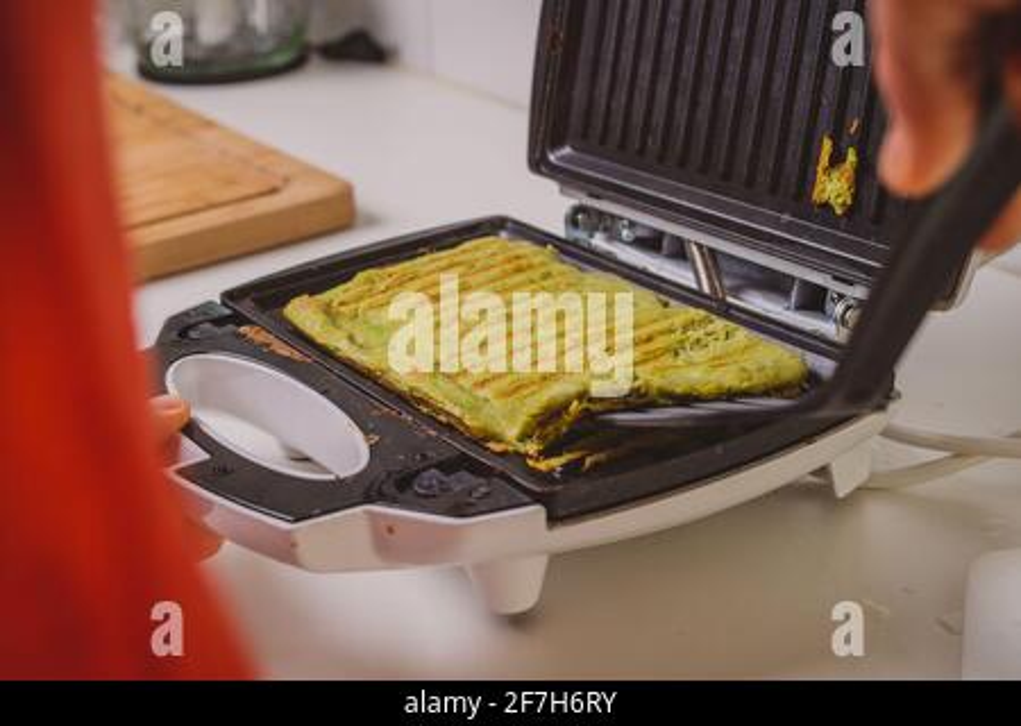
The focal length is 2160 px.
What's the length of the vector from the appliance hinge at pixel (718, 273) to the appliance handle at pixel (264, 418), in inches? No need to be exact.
8
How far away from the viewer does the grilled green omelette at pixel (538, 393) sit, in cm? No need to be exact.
73
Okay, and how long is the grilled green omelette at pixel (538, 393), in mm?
185
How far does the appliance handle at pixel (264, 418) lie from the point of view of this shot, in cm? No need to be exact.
79
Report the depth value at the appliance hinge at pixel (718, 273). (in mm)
863
